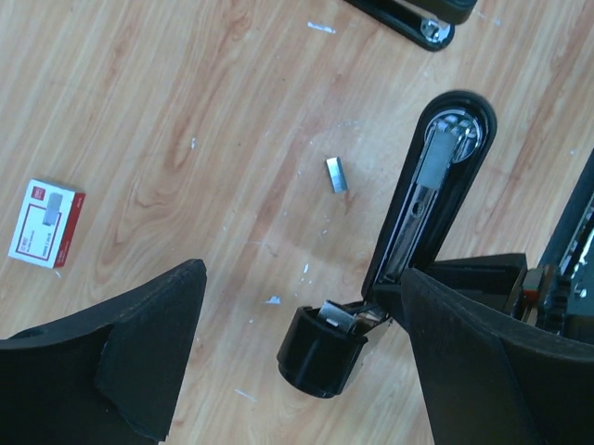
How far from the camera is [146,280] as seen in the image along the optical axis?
0.324 m

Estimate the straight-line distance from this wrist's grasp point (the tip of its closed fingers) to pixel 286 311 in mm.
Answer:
199

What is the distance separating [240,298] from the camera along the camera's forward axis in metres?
0.333

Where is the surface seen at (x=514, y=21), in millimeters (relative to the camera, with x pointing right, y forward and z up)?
(204, 345, 197)

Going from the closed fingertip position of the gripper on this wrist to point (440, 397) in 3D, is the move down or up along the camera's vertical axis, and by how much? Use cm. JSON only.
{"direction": "down", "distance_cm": 3.1}

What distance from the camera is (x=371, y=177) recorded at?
34.0 centimetres

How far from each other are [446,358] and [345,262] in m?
0.242

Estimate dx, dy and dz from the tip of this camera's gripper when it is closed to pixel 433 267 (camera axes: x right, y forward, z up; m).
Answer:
(0.086, 0.087, -0.009)

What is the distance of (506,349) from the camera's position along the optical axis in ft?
0.231

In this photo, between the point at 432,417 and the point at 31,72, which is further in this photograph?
the point at 31,72

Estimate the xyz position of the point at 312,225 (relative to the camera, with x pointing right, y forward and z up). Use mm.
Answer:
(9, 336, 0)

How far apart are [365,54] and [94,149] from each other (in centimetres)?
25.8

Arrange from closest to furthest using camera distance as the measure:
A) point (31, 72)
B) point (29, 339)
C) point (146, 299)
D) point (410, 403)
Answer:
point (29, 339)
point (146, 299)
point (31, 72)
point (410, 403)

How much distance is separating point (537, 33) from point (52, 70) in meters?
0.448

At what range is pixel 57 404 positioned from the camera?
0.210 feet

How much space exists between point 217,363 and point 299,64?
28.5cm

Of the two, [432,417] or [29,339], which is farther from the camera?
[432,417]

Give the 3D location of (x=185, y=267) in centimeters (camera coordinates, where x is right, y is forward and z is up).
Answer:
(-4.3, 13.3, -1.5)

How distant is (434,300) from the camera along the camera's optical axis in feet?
0.357

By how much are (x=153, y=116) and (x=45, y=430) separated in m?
0.298

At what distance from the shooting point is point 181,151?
32.1 cm

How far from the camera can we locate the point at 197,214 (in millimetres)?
326

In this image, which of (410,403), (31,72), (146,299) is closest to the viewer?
(146,299)

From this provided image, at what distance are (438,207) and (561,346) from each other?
0.452 ft

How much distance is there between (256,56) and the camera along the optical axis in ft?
1.061

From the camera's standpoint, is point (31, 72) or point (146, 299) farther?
point (31, 72)

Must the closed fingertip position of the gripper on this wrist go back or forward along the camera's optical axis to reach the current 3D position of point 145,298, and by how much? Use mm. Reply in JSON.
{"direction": "back", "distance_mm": 50}
